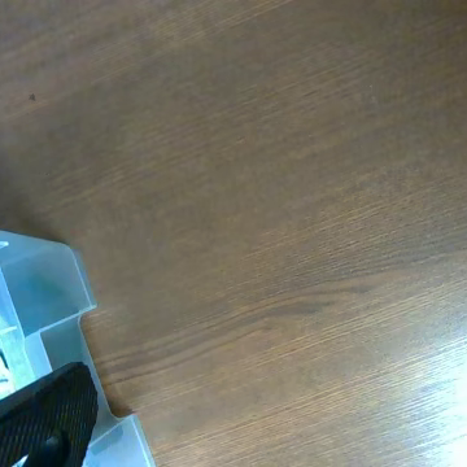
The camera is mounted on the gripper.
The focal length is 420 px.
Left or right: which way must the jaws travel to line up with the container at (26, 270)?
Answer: left
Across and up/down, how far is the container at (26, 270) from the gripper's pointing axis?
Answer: left: 7.4 inches and down: 2.9 inches
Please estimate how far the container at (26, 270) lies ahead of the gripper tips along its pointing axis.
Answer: 7.1 inches
